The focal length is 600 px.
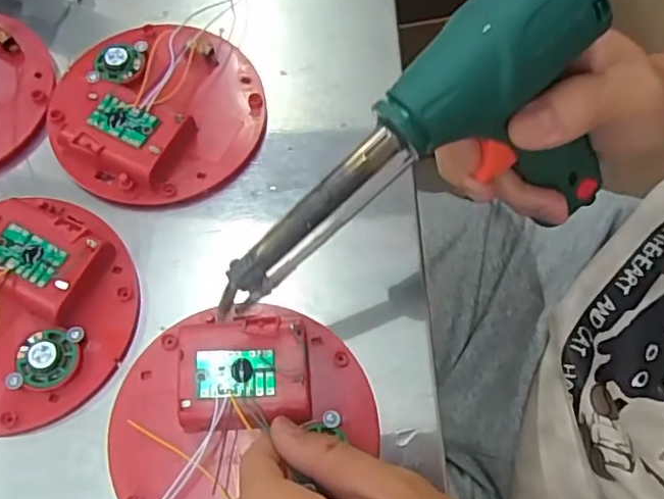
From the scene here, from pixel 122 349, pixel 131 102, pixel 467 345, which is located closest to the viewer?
pixel 122 349

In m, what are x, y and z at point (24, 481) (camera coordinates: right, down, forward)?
(-0.142, 0.107, 0.269)

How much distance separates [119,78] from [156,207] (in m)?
0.088

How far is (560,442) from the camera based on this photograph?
35.8 centimetres

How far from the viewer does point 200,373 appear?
10.59 inches

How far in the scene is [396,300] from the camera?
0.411 meters

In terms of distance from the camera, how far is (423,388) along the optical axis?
62.2 cm

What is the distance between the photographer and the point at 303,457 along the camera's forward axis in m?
0.241

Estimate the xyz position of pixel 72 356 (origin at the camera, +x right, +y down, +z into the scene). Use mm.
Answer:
(-125, 52, 283)

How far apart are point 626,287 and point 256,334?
249mm

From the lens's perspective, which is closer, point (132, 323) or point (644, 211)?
point (132, 323)

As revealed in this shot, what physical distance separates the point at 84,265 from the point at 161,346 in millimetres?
55

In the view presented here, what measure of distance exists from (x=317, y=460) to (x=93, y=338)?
0.427 feet

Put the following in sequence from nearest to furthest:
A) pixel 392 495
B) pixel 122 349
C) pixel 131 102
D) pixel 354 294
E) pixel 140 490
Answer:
1. pixel 392 495
2. pixel 140 490
3. pixel 122 349
4. pixel 131 102
5. pixel 354 294

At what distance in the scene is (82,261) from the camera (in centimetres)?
29.4

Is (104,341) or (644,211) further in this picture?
(644,211)

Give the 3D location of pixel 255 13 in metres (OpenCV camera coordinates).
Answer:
(-0.050, -0.153, 0.399)

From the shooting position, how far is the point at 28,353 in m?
0.280

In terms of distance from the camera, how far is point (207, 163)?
0.340 metres

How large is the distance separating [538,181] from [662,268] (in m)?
0.157

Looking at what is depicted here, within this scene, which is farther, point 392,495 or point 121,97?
point 121,97

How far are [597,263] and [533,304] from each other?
5.5 centimetres

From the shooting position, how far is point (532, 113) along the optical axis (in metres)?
0.243
